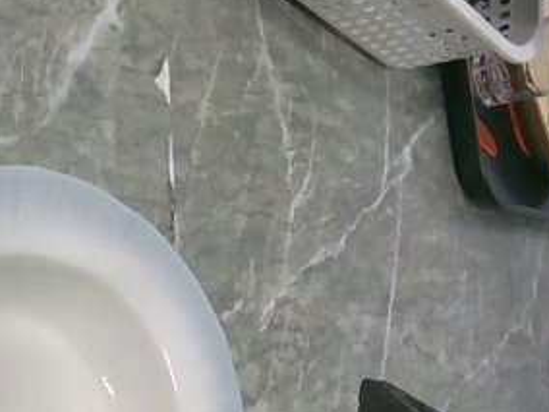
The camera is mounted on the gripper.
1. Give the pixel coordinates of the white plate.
<16, 318>
